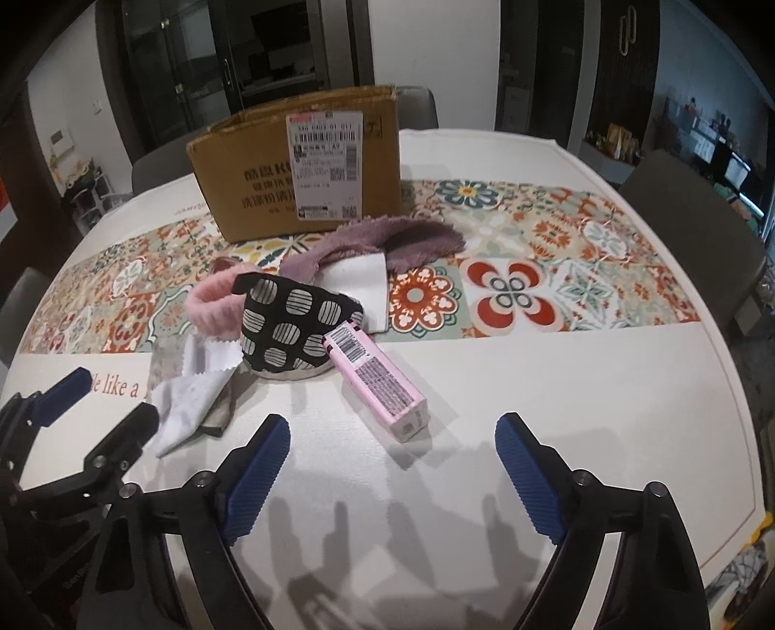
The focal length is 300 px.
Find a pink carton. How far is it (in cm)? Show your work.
Position in the image: (377, 383)
Edges: (358, 395), (395, 365)
Span in pixels = sqrt((395 - 358)**2 + (395 - 365)**2) = 48 px
Actual span ~ 2.6 cm
Depth = focal length * actual span / span in pixels = 300 * 2.6 / 48 = 16.2 cm
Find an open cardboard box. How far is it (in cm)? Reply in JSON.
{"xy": [271, 170], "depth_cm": 25.6}
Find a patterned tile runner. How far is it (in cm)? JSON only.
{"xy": [557, 272], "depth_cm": 27.6}
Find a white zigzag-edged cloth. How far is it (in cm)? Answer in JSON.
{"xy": [193, 395], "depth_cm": 18.5}
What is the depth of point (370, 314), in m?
0.25
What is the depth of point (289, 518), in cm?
16.0
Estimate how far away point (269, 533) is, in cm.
15.3
